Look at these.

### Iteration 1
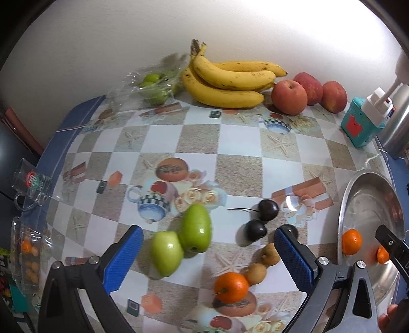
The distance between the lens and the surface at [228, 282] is 13.2 centimetres.
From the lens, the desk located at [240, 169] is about 21.8 centimetres away.

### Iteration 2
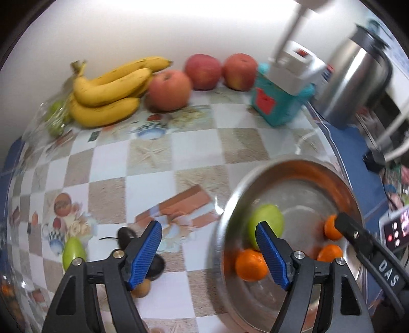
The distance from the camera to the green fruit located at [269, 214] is 15.0 centimetres.
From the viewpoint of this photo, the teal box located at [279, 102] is 19.4 centimetres away.
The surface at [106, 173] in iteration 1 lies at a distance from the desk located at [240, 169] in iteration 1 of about 23.1 centimetres.

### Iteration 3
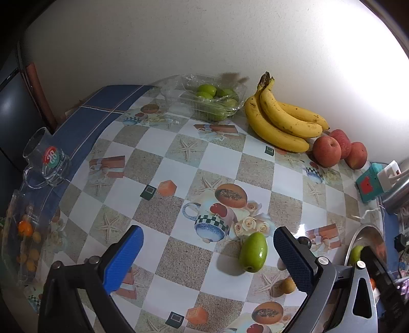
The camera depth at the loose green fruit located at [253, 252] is 17.9 centimetres.
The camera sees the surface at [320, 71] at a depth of 24.1 centimetres.

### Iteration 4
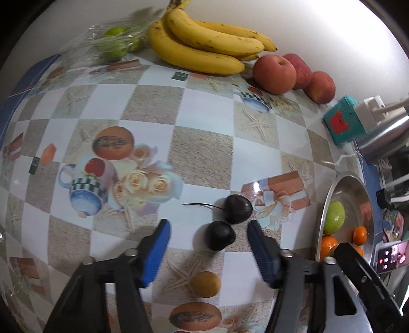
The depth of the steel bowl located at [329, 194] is 15.1 centimetres.
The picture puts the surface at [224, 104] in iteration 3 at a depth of 30.3 centimetres.
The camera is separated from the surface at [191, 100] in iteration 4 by 17.6 centimetres.
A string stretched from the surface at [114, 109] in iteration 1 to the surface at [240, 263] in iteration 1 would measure 44.7 centimetres.
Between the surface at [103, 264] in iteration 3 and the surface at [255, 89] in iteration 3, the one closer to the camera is the surface at [103, 264] in iteration 3.
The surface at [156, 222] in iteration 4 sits 13.5 centimetres from the camera.
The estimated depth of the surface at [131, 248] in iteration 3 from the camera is 8.7 centimetres.
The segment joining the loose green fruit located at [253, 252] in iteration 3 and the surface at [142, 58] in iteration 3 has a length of 57.0 centimetres.
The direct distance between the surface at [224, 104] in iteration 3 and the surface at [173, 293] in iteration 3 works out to 35.3 centimetres.
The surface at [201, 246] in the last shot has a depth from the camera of 13.8 centimetres.
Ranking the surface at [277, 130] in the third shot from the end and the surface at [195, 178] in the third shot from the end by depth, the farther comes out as the surface at [277, 130] in the third shot from the end.
